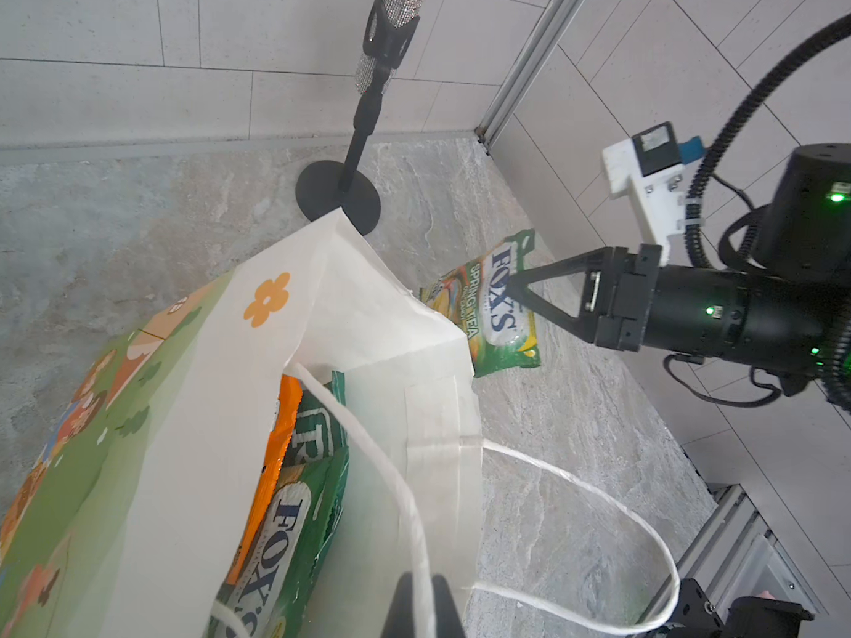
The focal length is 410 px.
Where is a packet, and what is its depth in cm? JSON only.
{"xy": [466, 295], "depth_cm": 36.6}
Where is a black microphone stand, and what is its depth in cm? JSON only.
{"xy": [331, 185], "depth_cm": 54.5}
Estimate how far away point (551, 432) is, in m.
0.54
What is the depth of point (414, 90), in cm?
64.3
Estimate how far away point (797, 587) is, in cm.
63.3
